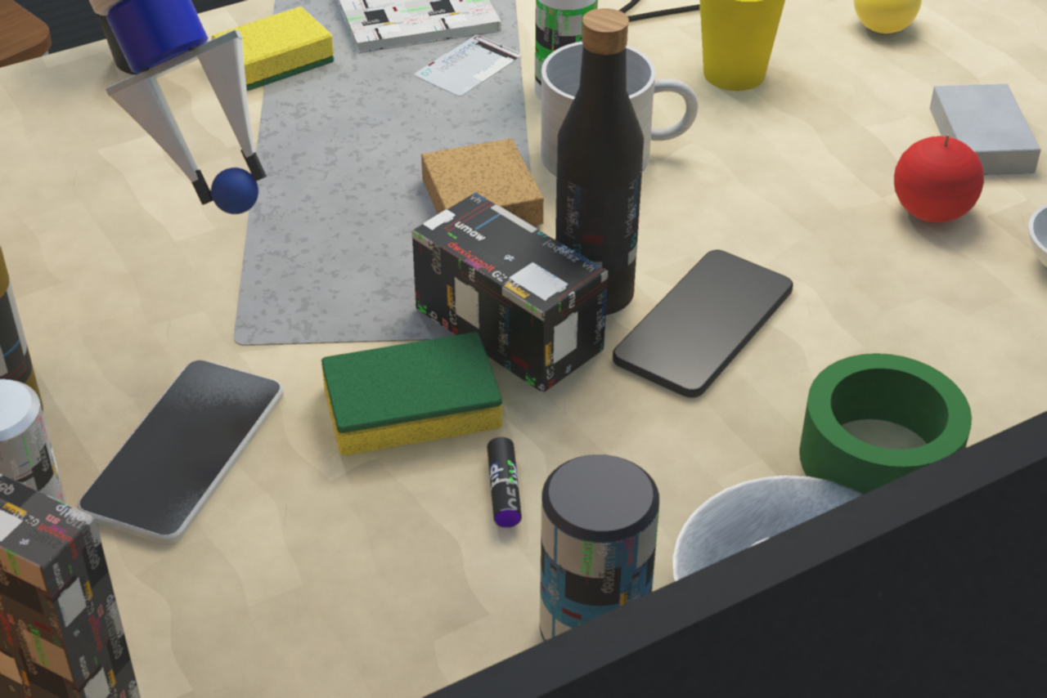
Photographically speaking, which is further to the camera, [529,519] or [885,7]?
[885,7]

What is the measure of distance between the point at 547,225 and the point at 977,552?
65.9 cm

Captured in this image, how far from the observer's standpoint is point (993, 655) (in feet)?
2.50

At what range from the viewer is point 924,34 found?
1.51m

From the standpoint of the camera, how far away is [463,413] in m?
1.11

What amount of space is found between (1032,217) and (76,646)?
780mm

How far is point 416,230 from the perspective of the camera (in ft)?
3.85

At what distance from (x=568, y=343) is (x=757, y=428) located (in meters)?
0.14

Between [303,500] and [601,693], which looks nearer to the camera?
[601,693]

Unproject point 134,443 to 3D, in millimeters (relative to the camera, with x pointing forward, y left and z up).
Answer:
(1110, 260, -63)

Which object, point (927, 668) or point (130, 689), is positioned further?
point (130, 689)

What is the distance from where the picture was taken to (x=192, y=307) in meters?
1.23

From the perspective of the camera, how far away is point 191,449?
3.629 ft

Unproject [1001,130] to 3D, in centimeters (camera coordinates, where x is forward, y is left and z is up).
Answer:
(135.6, -39.0, 17.9)

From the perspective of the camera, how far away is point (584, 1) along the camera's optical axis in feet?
4.45

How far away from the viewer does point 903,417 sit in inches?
44.52

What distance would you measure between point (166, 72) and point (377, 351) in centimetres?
23.6
